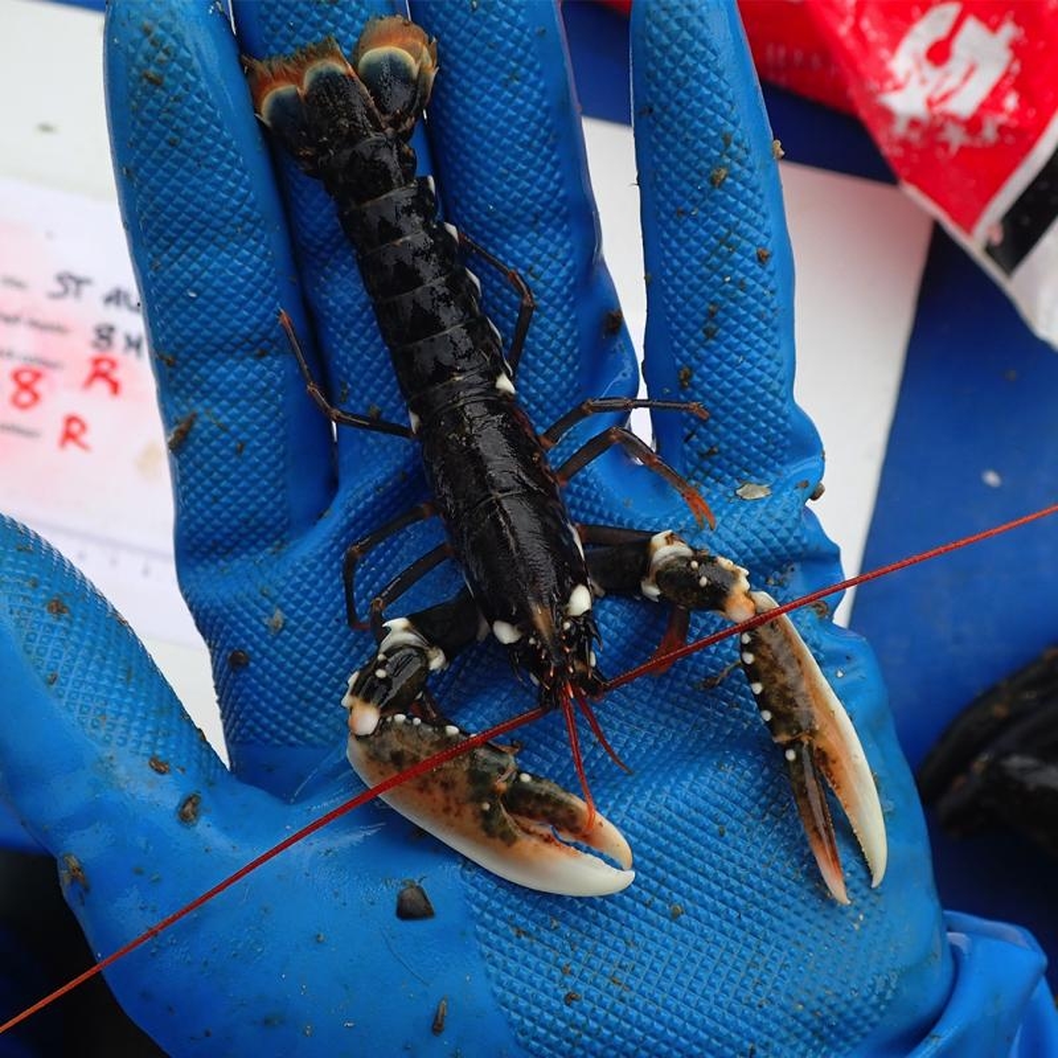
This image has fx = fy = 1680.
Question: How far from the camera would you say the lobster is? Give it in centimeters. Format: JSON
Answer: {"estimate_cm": 27}

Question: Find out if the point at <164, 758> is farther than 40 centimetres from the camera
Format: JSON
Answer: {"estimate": false}

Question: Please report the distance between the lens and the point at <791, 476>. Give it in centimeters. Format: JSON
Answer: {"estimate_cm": 28}

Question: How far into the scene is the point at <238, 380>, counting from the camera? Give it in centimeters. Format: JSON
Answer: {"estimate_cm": 28}

